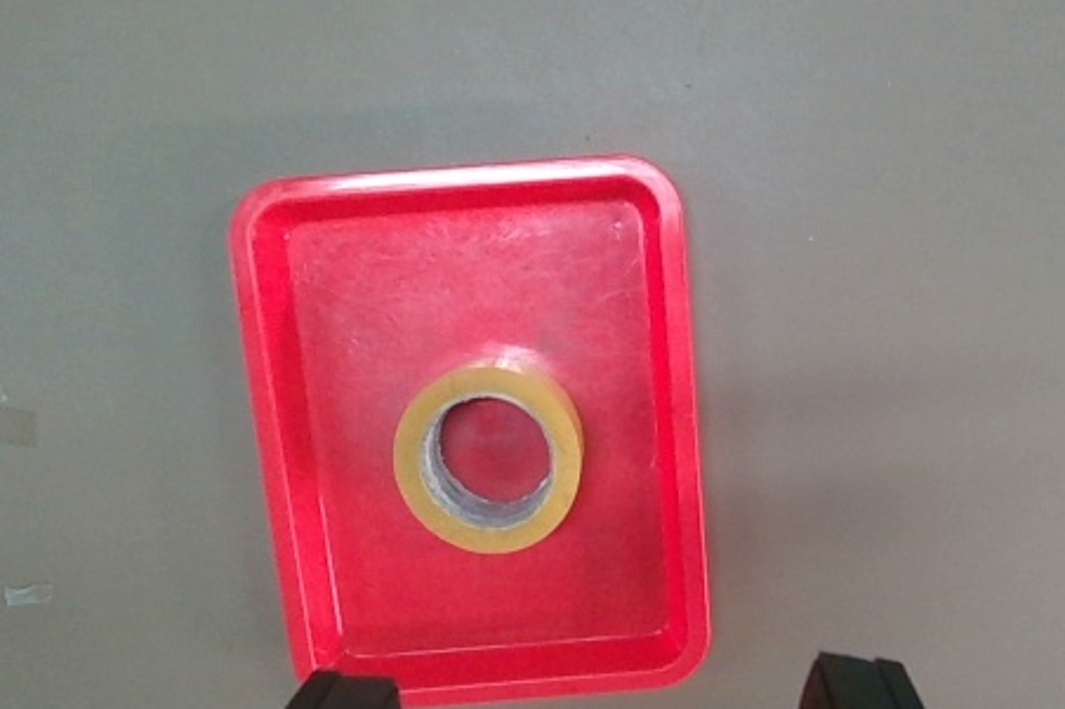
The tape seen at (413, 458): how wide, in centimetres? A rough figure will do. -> Maybe 11 centimetres.
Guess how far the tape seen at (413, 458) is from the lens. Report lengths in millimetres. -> Maybe 534 millimetres.
